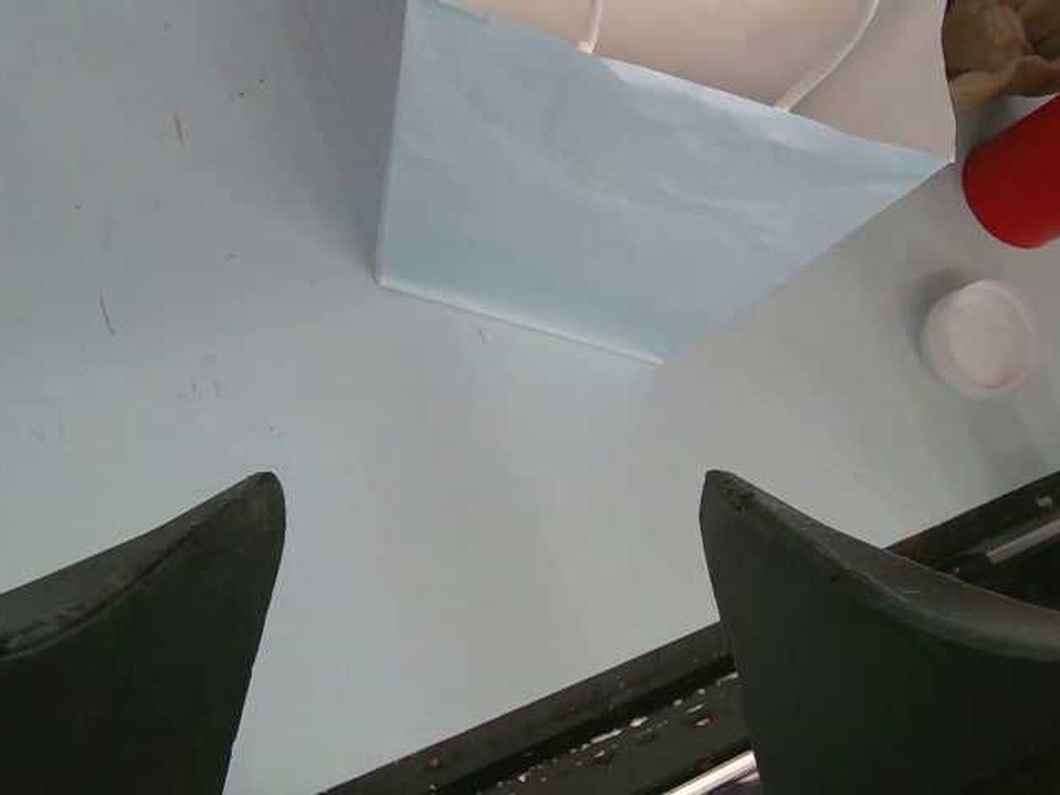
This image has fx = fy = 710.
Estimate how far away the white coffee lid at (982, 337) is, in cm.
58.4
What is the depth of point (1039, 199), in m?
0.571
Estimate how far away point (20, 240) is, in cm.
44.2
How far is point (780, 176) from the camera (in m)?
0.284
